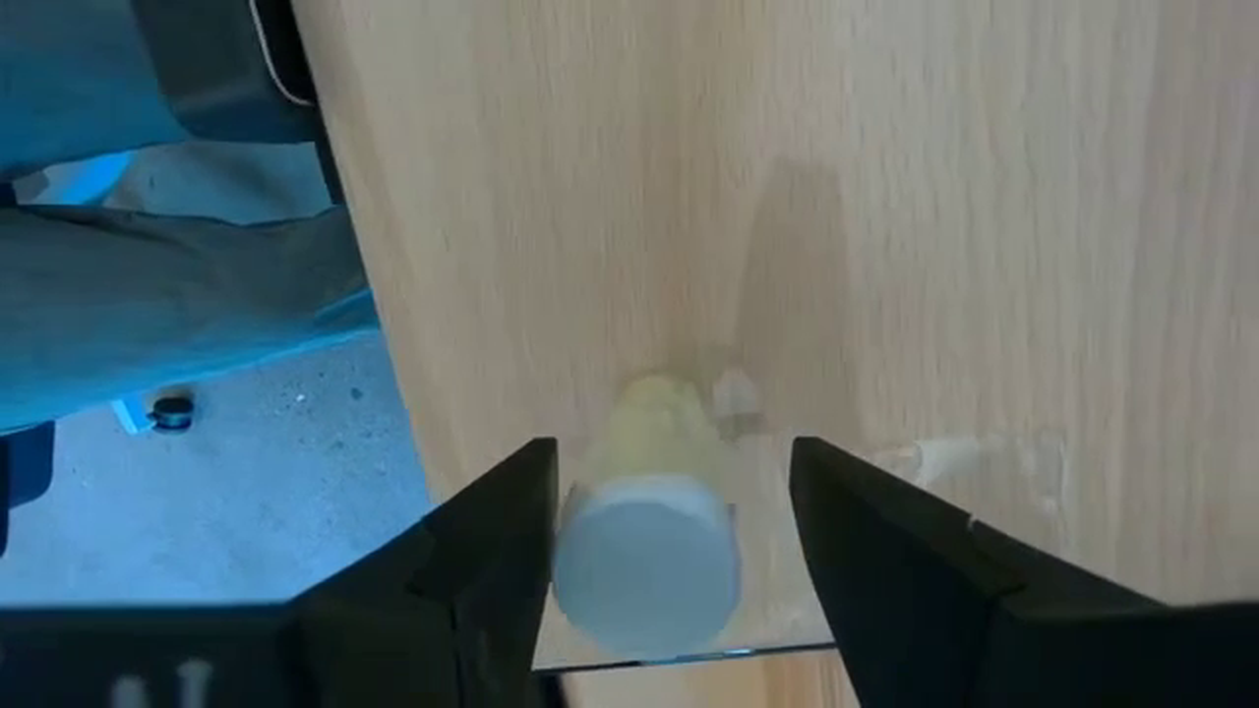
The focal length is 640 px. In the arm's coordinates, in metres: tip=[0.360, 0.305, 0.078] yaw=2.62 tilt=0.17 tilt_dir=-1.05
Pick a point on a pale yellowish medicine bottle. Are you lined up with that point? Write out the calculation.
Pale yellowish medicine bottle: pixel (646, 541)
Where the gripper would land: (691, 460)
Gap right in the picture ≈ -0.005 m
Gap up in the picture ≈ 0.002 m
Picture right, in the arm's axes = (cos(yaw), sin(yaw)) = (cos(2.62), sin(2.62)) = (-0.867, 0.498)
Picture up, in the arm's axes = (-sin(yaw), cos(yaw)) = (-0.498, -0.867)
Move = gap right × picture right + gap up × picture up = -0.005 × (-0.867, 0.498) + 0.002 × (-0.498, -0.867) = (0.003, -0.004) m
New position = tip + move = (0.360, 0.305) + (0.003, -0.004) = (0.363, 0.301) m
Length of the move = √(0.003² + (-0.004)²) = 0.005 m
Lined up (within 0.02 m)? 0.005 < 0.02, so yes
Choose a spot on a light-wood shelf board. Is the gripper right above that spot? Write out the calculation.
Light-wood shelf board: pixel (886, 236)
Where the gripper would land: (691, 460)
Gap right in the picture ≈ 0.037 m
Gap up in the picture ≈ 0.035 m
Picture right, in the arm's axes = (cos(yaw), sin(yaw)) = (cos(2.62), sin(2.62)) = (-0.867, 0.498)
Picture up, in the arm's axes = (-sin(yaw), cos(yaw)) = (-0.498, -0.867)
Move = gap right × picture right + gap up × picture up = 0.037 × (-0.867, 0.498) + 0.035 × (-0.498, -0.867) = (-0.050, -0.012) m
New position = tip + move = (0.360, 0.305) + (-0.050, -0.012) = (0.310, 0.293) m
Length of the move = √((-0.050)² + (-0.012)²) = 0.051 m
Lined up (within 0.02 m)? 0.051 ≥ 0.02, so no
